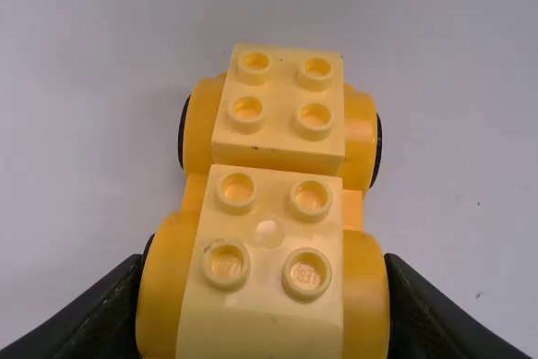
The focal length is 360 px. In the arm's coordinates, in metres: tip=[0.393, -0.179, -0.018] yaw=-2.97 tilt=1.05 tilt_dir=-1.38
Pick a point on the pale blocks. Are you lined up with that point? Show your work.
Pale blocks: pixel (269, 236)
Where the gripper would land if lowered vertically: (258, 276)
Gap right in the picture: about 0.004 m
Gap up in the picture: about 0.001 m
Picture right, in the arm's axes = (cos(yaw), sin(yaw)) = (cos(-2.97), sin(-2.97)) = (-0.985, -0.171)
Picture up, in the arm's axes = (-sin(yaw), cos(yaw)) = (0.171, -0.985)
Move = gap right * picture right + gap up * picture up = 0.004 * (-0.985, -0.171) + 0.001 * (0.171, -0.985) = (-0.004, -0.002) m
New position = tip + move = (0.393, -0.179) + (-0.004, -0.002) = (0.389, -0.181) m
Length of the move = sqrt((-0.004)^2 + (-0.002)^2) = 0.004 m
Lined up (within 0.02 m)? 0.004 < 0.02, so yes
